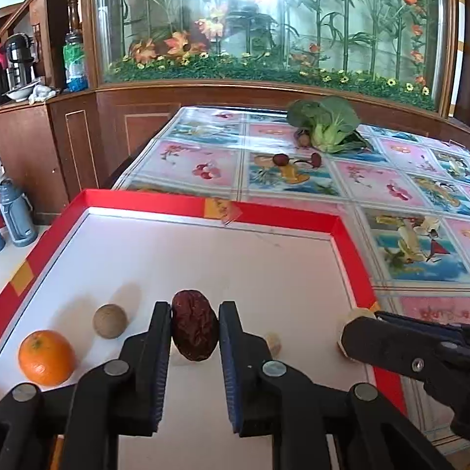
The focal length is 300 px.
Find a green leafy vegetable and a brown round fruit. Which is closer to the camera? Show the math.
Green leafy vegetable: at (326, 123), depth ≈ 45.4 cm
Brown round fruit: at (110, 321), depth ≈ 18.2 cm
Depths: 18.2 < 45.4
Closer to the camera: brown round fruit
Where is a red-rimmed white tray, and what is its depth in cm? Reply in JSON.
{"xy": [220, 213], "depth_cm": 28.8}
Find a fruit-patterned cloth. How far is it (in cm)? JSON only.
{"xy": [417, 192], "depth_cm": 37.4}
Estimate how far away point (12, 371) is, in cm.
16.0
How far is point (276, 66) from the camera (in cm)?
120.4
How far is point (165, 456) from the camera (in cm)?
12.8
